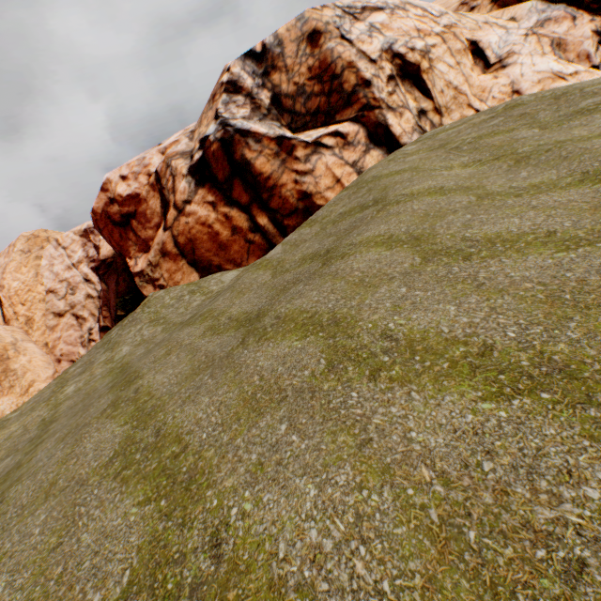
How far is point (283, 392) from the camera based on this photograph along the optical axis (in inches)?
170

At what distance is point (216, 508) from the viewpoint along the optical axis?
3143mm

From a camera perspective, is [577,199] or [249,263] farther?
[249,263]

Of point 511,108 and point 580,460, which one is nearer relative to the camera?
point 580,460

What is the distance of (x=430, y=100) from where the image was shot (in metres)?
19.6

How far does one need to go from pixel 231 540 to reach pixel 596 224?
665 cm

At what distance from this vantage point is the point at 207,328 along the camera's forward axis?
380 inches

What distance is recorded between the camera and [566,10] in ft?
79.9

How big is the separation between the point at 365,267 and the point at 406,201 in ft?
13.0

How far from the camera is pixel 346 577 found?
2.11m

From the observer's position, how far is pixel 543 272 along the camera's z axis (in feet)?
13.8

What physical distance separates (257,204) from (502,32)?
25.2 m

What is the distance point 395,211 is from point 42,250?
221 ft

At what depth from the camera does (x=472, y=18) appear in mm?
25109

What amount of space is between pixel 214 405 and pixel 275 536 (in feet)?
8.87

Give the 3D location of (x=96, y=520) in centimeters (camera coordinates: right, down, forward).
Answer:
(-268, 289, 394)

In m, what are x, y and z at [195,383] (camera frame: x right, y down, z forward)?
(-2.19, 1.74, 6.29)

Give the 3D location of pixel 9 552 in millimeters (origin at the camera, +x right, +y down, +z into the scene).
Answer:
(-4111, 3566, 4250)

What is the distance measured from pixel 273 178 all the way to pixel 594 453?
19.1 m

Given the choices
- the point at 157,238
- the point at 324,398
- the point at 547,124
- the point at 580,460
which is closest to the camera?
the point at 580,460

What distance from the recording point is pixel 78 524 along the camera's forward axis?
4.07 m

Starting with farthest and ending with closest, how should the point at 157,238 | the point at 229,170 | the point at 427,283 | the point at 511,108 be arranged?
1. the point at 157,238
2. the point at 229,170
3. the point at 511,108
4. the point at 427,283

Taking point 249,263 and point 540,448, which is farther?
point 249,263
